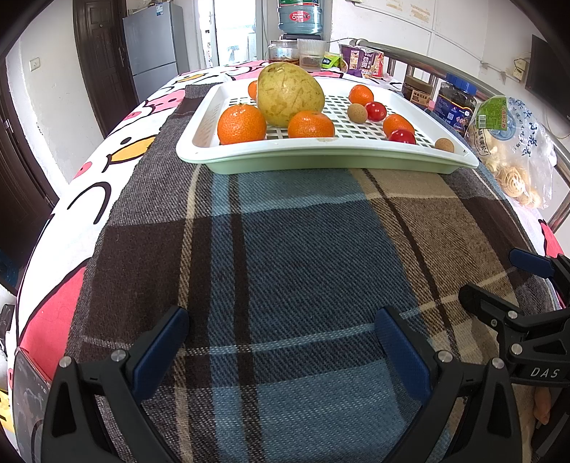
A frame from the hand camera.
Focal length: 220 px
- larger camera distance the white slatted tray at (198, 139) or the plaid cloth at (303, 266): the white slatted tray
- closer: the large yellow-green pomelo at (290, 94) or the point at (213, 357): the point at (213, 357)
- distance the point at (181, 270) to the white slatted tray at (198, 139): 11.8 centimeters
